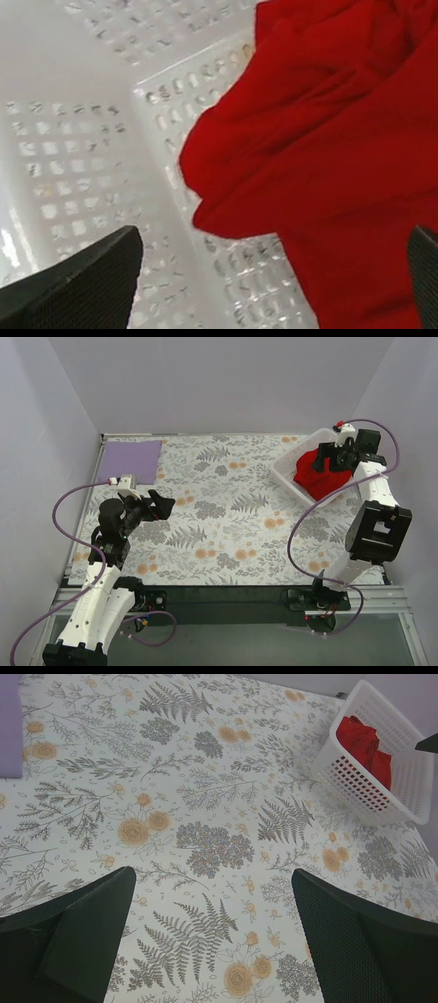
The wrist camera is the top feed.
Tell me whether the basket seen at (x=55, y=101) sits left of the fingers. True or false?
true
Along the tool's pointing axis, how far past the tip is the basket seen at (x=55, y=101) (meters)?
0.114 m
